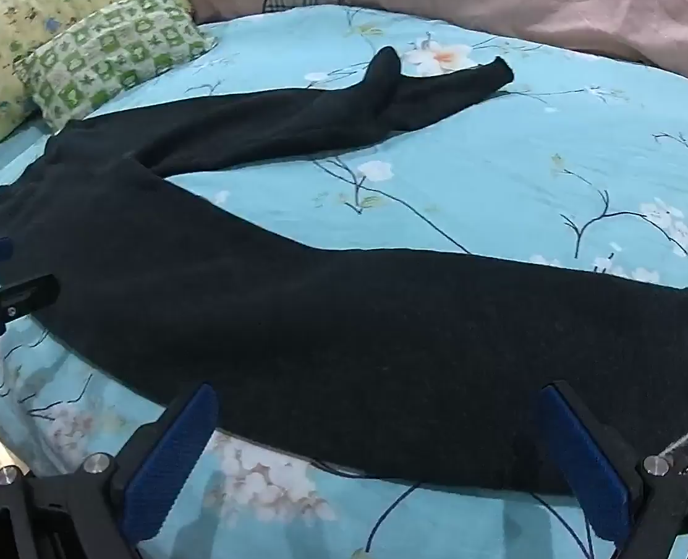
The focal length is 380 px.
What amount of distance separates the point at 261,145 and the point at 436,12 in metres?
0.424

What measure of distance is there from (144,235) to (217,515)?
19.7 cm

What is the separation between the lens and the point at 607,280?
148mm

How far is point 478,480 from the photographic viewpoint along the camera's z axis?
115mm

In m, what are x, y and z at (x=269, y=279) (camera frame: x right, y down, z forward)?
(-0.040, 0.000, 0.202)

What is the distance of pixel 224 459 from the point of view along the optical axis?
141 millimetres

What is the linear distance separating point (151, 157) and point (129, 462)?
328mm

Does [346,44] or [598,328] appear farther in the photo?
[346,44]

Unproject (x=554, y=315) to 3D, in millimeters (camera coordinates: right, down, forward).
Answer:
(91, 16, 147)

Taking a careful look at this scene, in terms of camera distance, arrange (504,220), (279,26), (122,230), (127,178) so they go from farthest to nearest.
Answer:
1. (279,26)
2. (127,178)
3. (122,230)
4. (504,220)

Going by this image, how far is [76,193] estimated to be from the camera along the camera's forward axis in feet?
0.981

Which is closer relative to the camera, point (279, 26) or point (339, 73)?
point (339, 73)

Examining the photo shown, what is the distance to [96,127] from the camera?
0.413 m

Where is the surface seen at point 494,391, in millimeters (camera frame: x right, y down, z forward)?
(58, 44, 134)

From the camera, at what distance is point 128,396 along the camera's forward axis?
17.3cm

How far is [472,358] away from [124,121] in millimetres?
487

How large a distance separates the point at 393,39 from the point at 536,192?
390mm

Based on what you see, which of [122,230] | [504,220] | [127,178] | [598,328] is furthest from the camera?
[127,178]

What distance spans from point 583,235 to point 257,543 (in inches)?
9.04

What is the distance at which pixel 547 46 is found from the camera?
0.440 meters

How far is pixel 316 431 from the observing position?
0.464 feet

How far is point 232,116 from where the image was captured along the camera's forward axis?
0.351 metres
